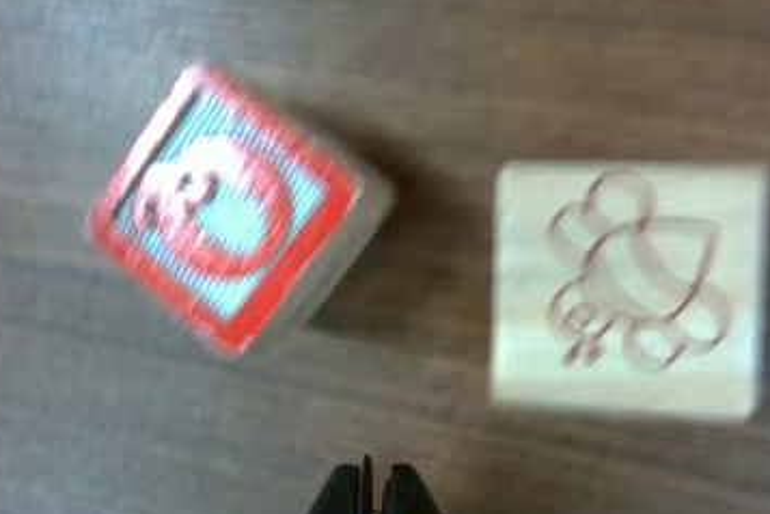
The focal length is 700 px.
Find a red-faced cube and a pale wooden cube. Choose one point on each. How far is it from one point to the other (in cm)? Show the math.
Red-faced cube: pixel (240, 208), depth ≈ 9.2 cm
Pale wooden cube: pixel (633, 245), depth ≈ 8.2 cm
Offset in the image plane ≈ 4.8 cm
Depth offset = 9.2 - 8.2 = 1.0 cm
Total distance = √(offset in the image plane² + depth offset²) = √(4.8² + 1.0²) = 4.9 cm
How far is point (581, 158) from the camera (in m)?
0.112
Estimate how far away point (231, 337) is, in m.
0.093
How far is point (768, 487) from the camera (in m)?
0.108
